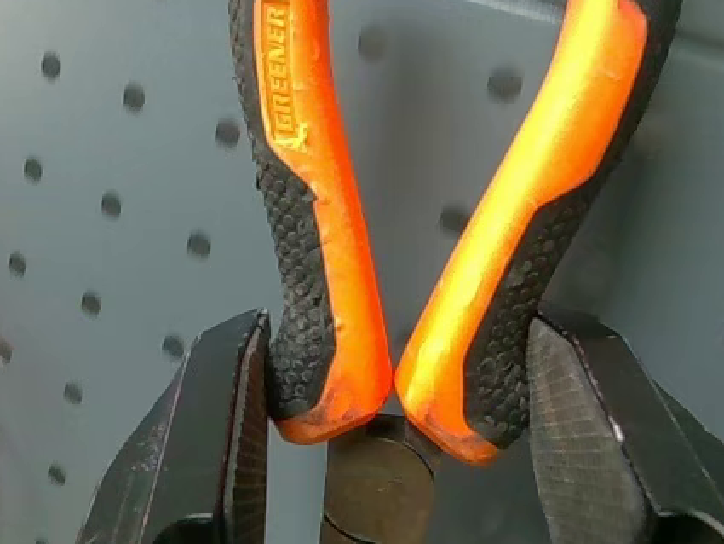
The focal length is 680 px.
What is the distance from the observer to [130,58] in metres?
0.139

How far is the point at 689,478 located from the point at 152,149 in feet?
0.384

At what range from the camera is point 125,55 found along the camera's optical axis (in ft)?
0.457

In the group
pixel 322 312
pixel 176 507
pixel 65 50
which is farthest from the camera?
pixel 65 50

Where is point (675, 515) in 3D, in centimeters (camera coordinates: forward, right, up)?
(6.3, 2.9, -2.2)

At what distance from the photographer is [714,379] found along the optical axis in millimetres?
118

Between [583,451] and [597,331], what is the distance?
14mm

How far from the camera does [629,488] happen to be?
66mm

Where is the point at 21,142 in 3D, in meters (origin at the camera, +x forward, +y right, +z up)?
(0.152, -0.080, 0.030)

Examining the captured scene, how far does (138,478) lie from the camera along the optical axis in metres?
0.066

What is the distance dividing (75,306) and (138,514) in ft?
0.347

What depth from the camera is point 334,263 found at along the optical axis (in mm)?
83

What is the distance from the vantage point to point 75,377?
160 millimetres

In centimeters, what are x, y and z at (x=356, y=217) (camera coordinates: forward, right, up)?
(8.4, -0.1, 0.7)

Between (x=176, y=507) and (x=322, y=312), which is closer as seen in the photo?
(x=176, y=507)

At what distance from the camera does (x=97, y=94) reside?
0.143 metres

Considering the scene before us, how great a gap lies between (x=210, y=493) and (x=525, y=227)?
0.152 feet

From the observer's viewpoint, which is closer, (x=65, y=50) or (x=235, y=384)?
(x=235, y=384)

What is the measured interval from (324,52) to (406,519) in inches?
2.48

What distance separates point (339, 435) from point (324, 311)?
1.8cm

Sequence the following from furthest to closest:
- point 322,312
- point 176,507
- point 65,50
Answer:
1. point 65,50
2. point 322,312
3. point 176,507

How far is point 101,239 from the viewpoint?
0.491 feet

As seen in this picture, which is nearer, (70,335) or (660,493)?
(660,493)
